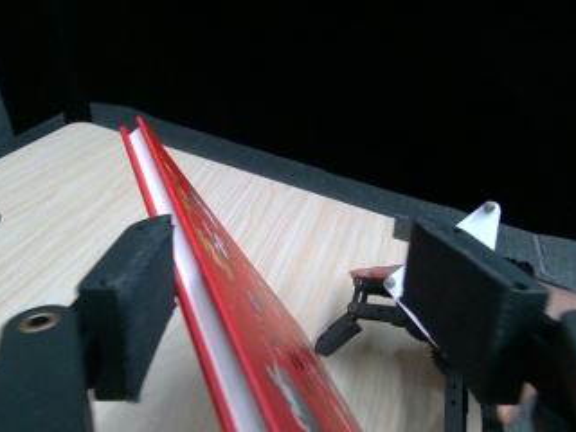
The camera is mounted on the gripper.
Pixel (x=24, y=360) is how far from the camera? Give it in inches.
2.0 in
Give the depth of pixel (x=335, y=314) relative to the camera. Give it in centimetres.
37.6 cm
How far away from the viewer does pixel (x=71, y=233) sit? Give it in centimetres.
40.1 cm
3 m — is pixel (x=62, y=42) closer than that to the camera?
yes
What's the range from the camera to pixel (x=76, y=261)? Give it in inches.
14.7 in
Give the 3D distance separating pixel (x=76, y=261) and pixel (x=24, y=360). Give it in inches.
14.4 in
